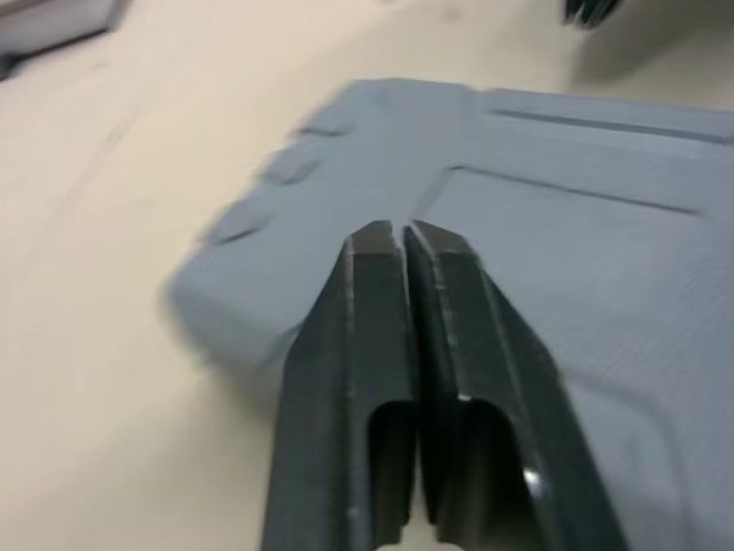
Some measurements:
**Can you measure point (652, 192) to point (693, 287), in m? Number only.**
0.026

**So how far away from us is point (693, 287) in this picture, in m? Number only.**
0.093

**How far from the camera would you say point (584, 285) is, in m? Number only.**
0.099

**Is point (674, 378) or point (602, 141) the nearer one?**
point (674, 378)

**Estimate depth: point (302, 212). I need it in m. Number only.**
0.136

